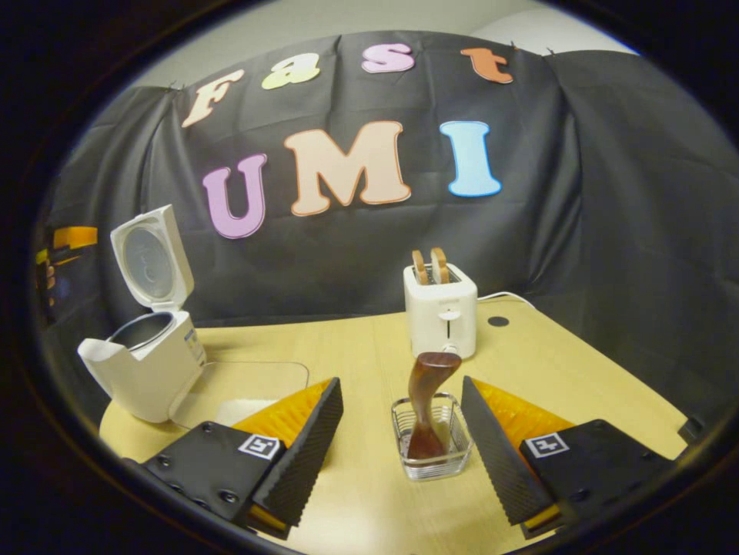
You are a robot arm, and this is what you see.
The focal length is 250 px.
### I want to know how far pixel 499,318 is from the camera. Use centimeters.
About 53.8 cm

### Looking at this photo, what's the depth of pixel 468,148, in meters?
About 0.606 m

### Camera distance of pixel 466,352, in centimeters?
About 40.3 cm

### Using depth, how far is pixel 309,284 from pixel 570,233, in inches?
About 35.6 in

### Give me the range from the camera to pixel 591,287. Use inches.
About 23.8 in

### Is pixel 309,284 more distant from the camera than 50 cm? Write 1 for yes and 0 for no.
1

